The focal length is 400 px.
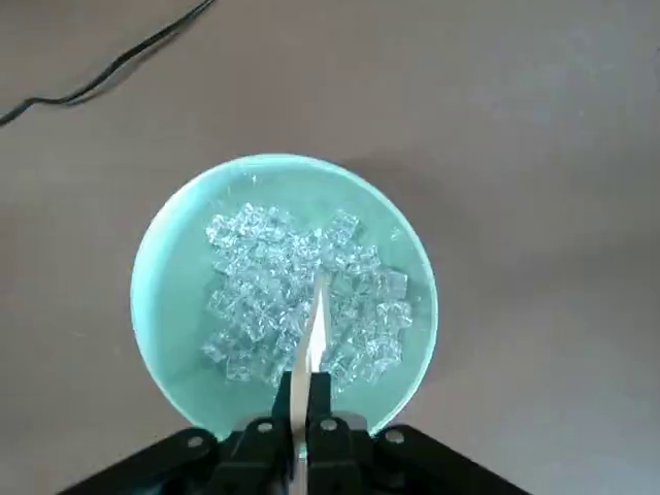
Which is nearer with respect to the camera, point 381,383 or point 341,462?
point 341,462

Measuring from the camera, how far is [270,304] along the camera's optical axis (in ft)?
1.014

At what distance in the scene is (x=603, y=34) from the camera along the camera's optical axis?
296 millimetres

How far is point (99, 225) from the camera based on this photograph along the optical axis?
361 mm

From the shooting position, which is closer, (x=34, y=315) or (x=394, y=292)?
(x=394, y=292)

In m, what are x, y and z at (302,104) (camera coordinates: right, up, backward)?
(-0.024, 0.119, -0.328)

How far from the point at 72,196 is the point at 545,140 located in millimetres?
407

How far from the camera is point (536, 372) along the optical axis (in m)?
0.335

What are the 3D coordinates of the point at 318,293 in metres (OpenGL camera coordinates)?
(-0.008, -0.026, -0.236)

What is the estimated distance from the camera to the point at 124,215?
357 millimetres

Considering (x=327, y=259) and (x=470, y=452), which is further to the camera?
(x=470, y=452)

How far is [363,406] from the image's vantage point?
0.876 ft

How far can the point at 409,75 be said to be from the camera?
0.316m

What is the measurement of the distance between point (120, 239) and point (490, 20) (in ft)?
1.180

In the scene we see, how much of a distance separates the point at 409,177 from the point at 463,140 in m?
0.051

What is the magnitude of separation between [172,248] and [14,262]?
21.7cm

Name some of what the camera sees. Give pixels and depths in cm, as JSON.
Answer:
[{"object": "wide mint-green bowl", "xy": [156, 320], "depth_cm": 27.1}, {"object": "spoon", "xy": [312, 336], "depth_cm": 16.2}]

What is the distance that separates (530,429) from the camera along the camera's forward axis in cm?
34.3
